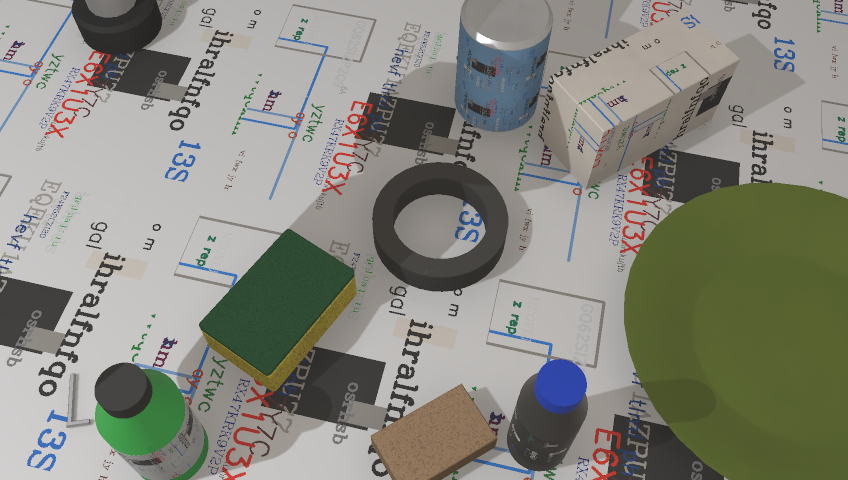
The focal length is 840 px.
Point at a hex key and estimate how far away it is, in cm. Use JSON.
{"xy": [71, 406], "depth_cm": 60.7}
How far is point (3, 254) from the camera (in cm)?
67.5
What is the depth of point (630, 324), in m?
0.63
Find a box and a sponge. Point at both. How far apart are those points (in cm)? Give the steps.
Box: pixel (635, 97), depth ≈ 66.5 cm
Sponge: pixel (279, 309), depth ≈ 61.2 cm
Gap in the image plane ≈ 31.7 cm
Depth gap = 66.5 − 61.2 = 5.3 cm
Distance = √(gap in the image plane² + depth gap²) = √(31.7² + 5.3²) = 32.1 cm
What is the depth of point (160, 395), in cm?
51.2
